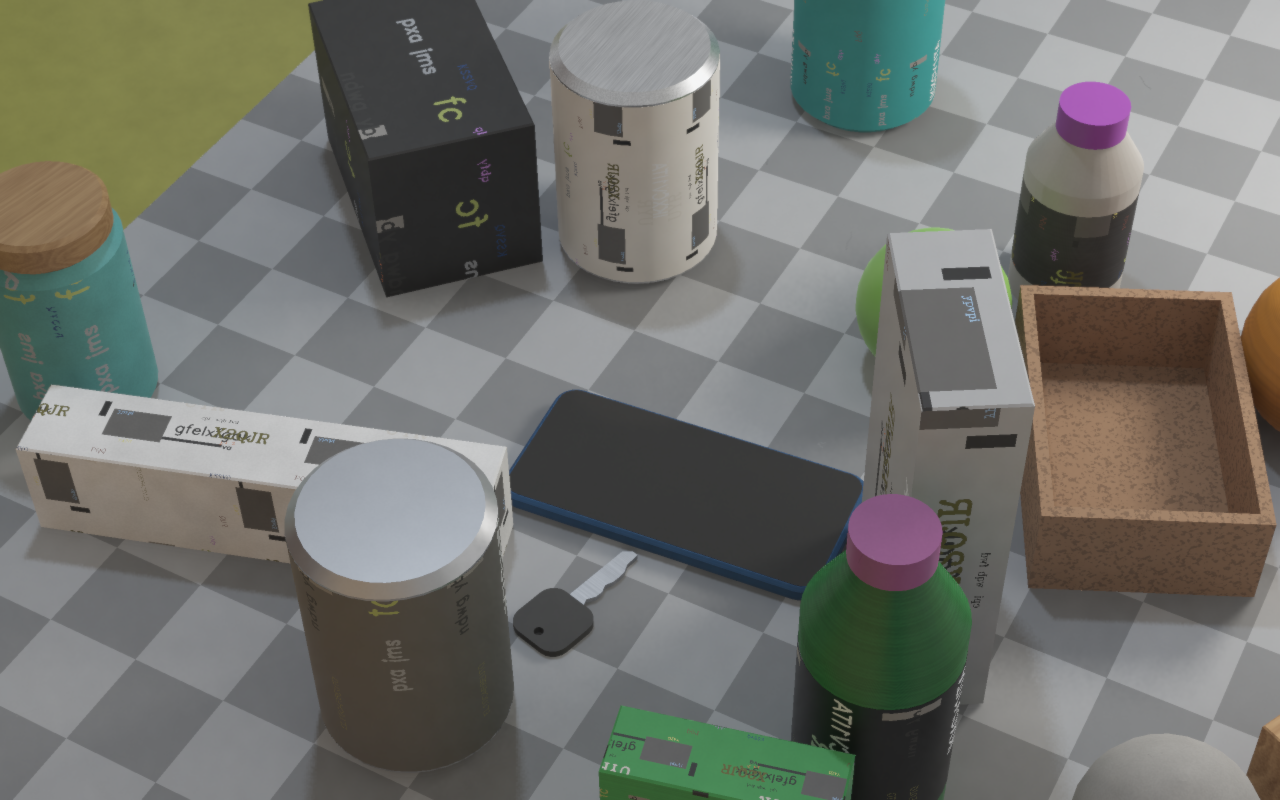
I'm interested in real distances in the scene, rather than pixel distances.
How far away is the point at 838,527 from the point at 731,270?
16.8 cm

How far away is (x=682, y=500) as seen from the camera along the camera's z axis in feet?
2.856

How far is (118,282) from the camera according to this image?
86.8 centimetres

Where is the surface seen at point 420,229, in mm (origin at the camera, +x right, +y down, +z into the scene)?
(-98, -76, 947)

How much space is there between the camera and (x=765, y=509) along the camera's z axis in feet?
2.843

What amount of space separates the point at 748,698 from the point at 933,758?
0.099 m

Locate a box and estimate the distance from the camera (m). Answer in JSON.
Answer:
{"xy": [953, 412], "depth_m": 0.690}

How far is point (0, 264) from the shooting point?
0.841 m

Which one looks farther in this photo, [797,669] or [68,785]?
[68,785]

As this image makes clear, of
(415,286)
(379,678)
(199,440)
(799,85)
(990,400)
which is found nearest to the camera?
(990,400)

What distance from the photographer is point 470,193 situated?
94.2 cm

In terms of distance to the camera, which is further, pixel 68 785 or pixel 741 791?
pixel 68 785

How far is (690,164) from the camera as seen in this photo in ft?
3.047

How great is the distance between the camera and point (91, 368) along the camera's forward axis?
0.880 m

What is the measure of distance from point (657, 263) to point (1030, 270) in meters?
0.167

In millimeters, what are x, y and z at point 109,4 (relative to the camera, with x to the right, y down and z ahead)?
(-607, -452, 2427)

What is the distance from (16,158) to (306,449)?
4.982 feet

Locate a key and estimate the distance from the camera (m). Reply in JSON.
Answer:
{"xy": [567, 610], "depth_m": 0.837}

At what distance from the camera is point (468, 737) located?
0.781 meters
